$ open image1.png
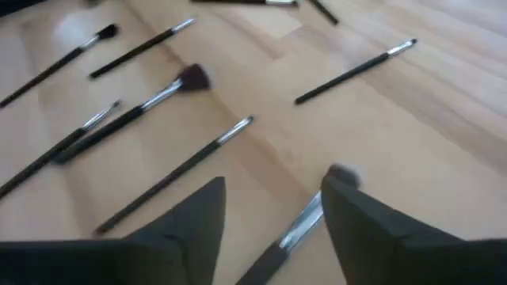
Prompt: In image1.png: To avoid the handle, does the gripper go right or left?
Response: Right.

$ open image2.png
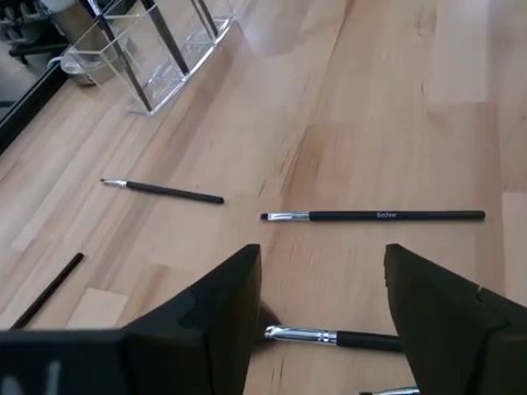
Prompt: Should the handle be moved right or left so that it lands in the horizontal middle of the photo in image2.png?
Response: Left.

